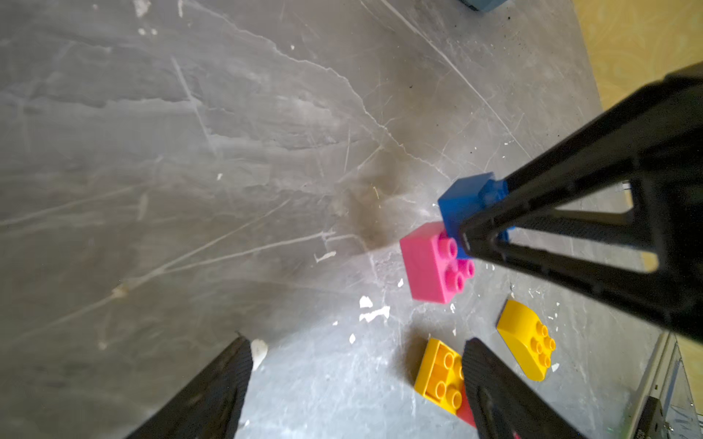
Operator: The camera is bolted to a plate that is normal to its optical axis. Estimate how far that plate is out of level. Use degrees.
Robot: 30 degrees.
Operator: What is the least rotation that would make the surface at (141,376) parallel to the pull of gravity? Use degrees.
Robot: 90 degrees.
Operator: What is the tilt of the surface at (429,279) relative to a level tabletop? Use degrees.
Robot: 80 degrees.
